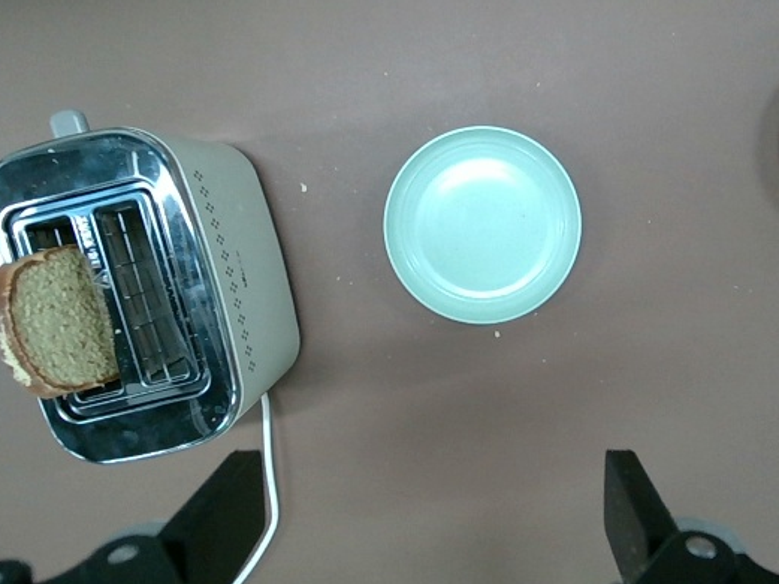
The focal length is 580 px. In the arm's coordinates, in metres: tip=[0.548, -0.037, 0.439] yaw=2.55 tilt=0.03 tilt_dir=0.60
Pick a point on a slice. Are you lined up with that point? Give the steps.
Slice: at (51, 315)
Going straight down, the gripper lands at: (469, 251)
Error right in the image ≈ -0.293 m
Error up in the image ≈ -0.012 m
Image right, in the arm's axes = (cos(yaw), sin(yaw)) = (cos(2.55), sin(2.55)) = (-0.830, 0.558)
Image up, in the arm's axes = (-sin(yaw), cos(yaw)) = (-0.558, -0.830)
Move = error right · image right + error up · image up = -0.293 · (-0.830, 0.558) + (-0.012) · (-0.558, -0.830) = (0.250, -0.154) m
Goal = tip + move = (0.548, -0.037) + (0.250, -0.154) = (0.798, -0.191) m
Distance to move = √(0.250² + (-0.154)²) = 0.294 m
Lined up (within 0.02 m)? 0.294 ≥ 0.02, so no
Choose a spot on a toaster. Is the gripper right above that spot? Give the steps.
Toaster: at (166, 214)
Going straight down, the gripper lands at: (469, 251)
Error right in the image ≈ -0.217 m
Error up in the image ≈ 0.056 m
Image right, in the arm's axes = (cos(yaw), sin(yaw)) = (cos(2.55), sin(2.55)) = (-0.830, 0.558)
Image up, in the arm's axes = (-sin(yaw), cos(yaw)) = (-0.558, -0.830)
Move = error right · image right + error up · image up = -0.217 · (-0.830, 0.558) + 0.056 · (-0.558, -0.830) = (0.149, -0.168) m
Goal = tip + move = (0.548, -0.037) + (0.149, -0.168) = (0.697, -0.205) m
Distance to move = √(0.149² + (-0.168)²) = 0.225 m
Lined up (within 0.02 m)? 0.225 ≥ 0.02, so no
